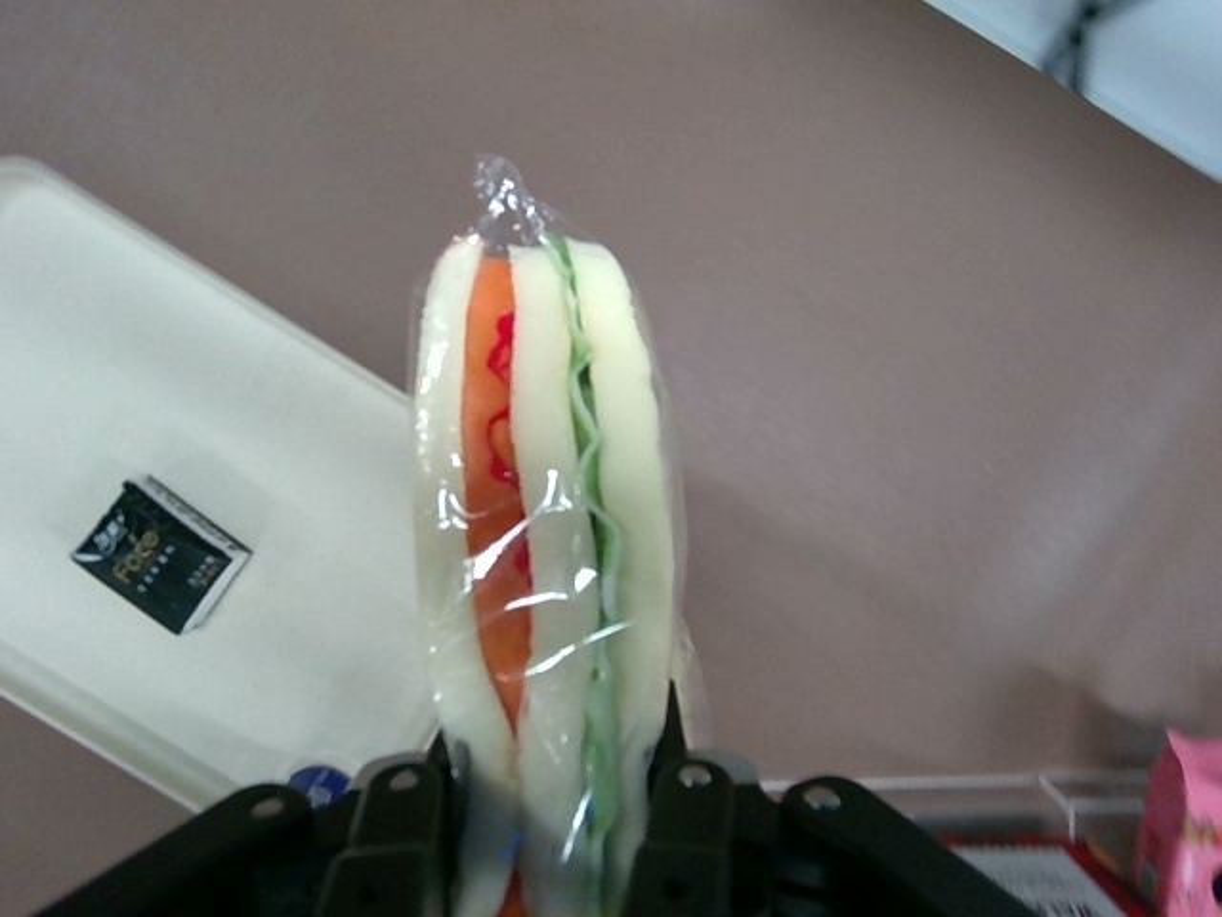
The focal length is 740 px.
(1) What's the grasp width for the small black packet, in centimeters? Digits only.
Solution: 7.4
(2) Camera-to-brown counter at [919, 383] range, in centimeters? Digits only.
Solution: 41.3
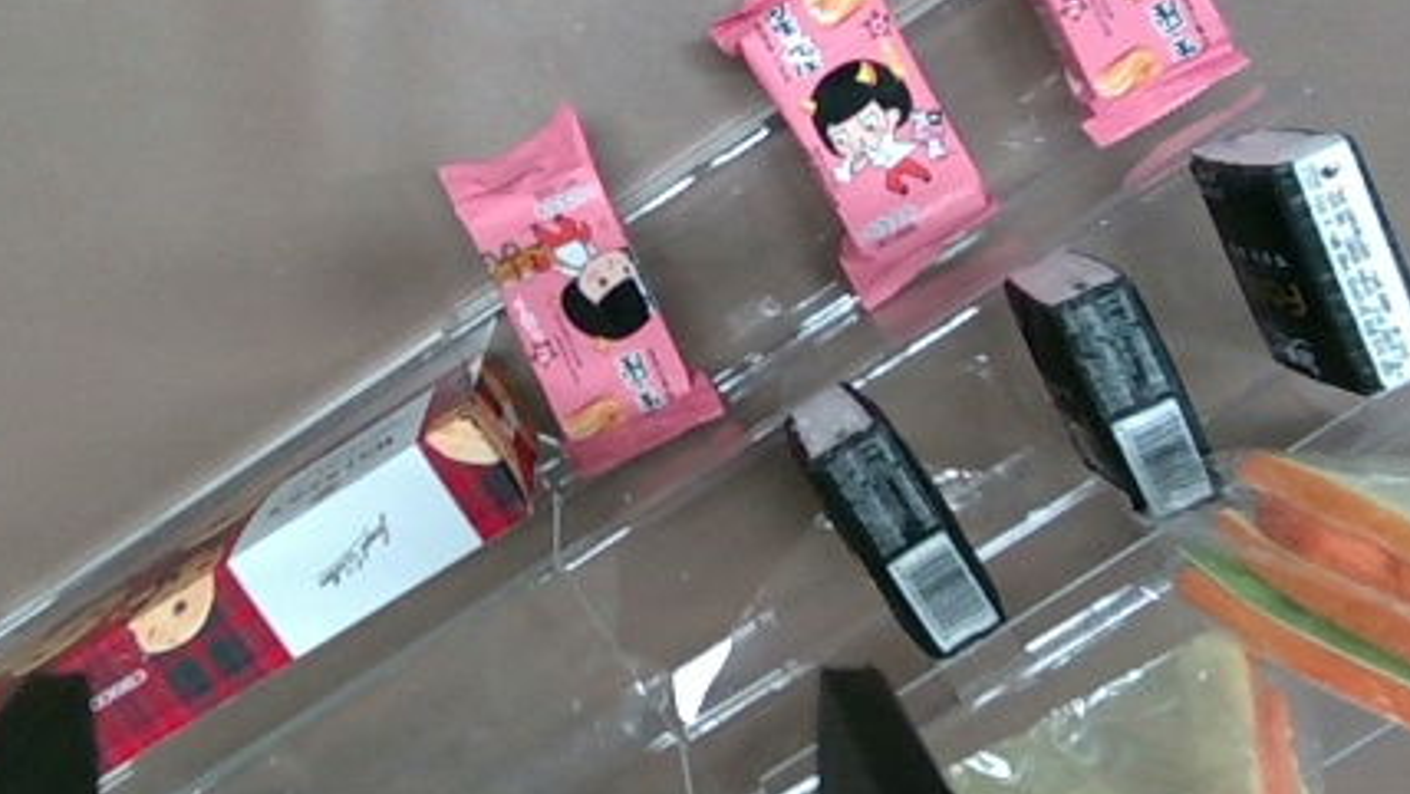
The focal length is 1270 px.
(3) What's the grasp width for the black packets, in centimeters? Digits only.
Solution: 3.5
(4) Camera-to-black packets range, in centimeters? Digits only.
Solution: 36.1
